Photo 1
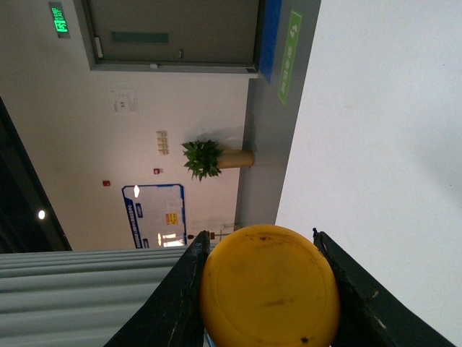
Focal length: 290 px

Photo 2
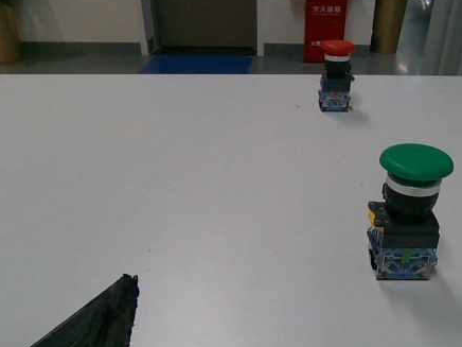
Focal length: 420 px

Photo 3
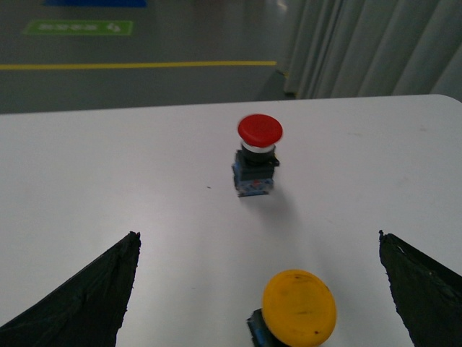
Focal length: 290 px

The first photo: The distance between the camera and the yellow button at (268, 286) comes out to 7.2 centimeters.
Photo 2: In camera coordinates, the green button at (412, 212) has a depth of 21.6 centimeters.
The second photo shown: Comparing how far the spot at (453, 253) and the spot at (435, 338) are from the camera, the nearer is the spot at (435, 338).
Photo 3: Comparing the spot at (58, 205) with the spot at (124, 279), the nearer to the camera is the spot at (124, 279).
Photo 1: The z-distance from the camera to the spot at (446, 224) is 19.3 centimeters.
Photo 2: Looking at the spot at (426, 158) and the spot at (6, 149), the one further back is the spot at (6, 149).
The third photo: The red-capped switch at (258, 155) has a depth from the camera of 24.4 centimeters.
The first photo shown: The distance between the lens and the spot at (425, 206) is 21.0 centimeters.
